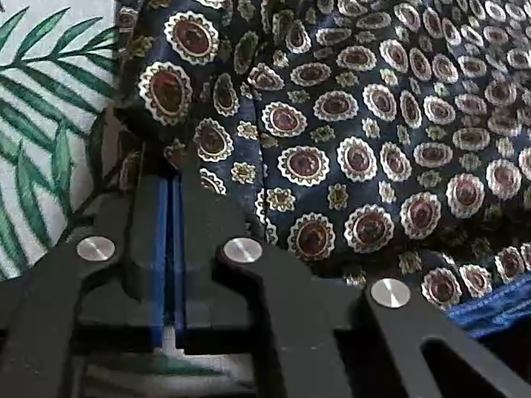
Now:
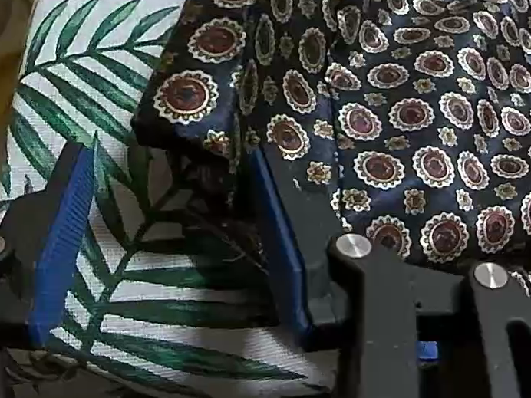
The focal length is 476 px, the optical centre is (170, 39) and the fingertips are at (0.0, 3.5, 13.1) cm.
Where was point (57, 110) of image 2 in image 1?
out of view
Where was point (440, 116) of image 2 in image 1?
[364, 107]
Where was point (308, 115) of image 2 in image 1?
[231, 117]
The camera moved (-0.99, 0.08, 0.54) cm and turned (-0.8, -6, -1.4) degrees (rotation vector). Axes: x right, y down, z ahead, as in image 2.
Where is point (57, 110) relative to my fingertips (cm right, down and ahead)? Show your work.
Same point in image 1: out of view, so can't triangulate
Estimated depth ≈ 14.1 cm
Right of the camera = (x - centre x) × depth / focal length = (57 - 170) × 14.1 / 476 = -3.3 cm
Down from the camera = (y - centre y) × depth / focal length = (110 - 39) × 14.1 / 476 = 2.1 cm
From the fingertips = (right, down, depth) - fingertips = (-3.3, 2.1, 14.1) - (0.0, 3.5, 13.1) = (-3.3, -1.4, 1.0) cm
Between the fingers? maybe
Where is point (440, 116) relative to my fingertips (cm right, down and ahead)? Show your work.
Same point in image 1: (364, 107)
Lens distortion: too large to triangulate
Estimated depth ≈ 14.0 cm
Right of the camera ≈ 9.1 cm
Down from the camera ≈ 2.6 cm
From the fingertips = (right, down, depth) - fingertips = (9.1, 2.6, 14.0) - (0.0, 3.5, 13.1) = (9.1, -0.9, 0.9) cm
Between the fingers? no
